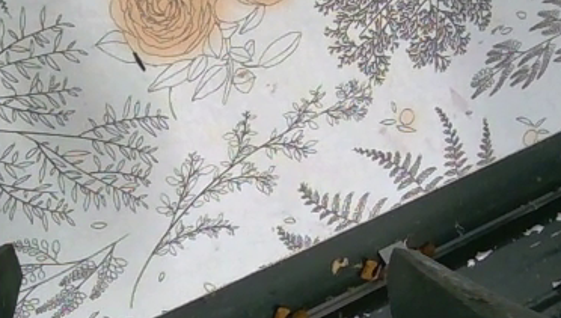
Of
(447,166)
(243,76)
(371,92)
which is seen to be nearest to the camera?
(243,76)

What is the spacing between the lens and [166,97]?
0.236 meters

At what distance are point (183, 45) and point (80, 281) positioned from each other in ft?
0.313

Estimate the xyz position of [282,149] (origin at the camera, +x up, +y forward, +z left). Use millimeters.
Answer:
(4, 262, 0)

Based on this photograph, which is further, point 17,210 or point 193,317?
point 193,317

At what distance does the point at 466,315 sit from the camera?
0.350 ft

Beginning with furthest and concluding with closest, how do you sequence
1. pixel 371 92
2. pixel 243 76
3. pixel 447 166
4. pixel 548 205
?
pixel 548 205, pixel 447 166, pixel 371 92, pixel 243 76

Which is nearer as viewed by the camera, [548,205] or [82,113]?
[82,113]

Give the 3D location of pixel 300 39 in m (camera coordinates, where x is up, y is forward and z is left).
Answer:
(0.046, 0.256, -0.007)

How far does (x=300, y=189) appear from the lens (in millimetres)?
270

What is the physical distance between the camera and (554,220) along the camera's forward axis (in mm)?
340

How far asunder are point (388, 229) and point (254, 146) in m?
0.091

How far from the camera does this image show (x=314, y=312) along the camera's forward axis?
0.997 ft

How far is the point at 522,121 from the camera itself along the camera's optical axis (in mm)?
316

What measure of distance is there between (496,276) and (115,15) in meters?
0.223

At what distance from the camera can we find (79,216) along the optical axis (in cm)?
23.0

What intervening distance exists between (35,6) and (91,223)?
0.079m

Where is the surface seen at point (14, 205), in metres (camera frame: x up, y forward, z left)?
(-0.016, 0.219, 0.094)

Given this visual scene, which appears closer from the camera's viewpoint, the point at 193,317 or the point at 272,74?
the point at 272,74

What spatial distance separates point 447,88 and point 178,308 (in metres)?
0.150

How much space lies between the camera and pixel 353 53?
0.268 m

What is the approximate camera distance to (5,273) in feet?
0.436
